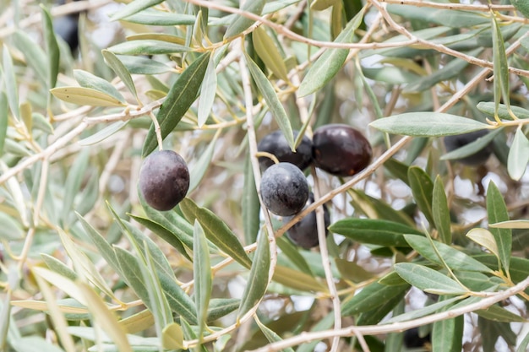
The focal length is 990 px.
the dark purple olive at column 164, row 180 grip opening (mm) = 19
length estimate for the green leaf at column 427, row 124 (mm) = 46
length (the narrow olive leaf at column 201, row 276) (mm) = 41
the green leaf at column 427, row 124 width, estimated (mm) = 9
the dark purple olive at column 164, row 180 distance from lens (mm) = 382
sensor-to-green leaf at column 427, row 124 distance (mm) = 384
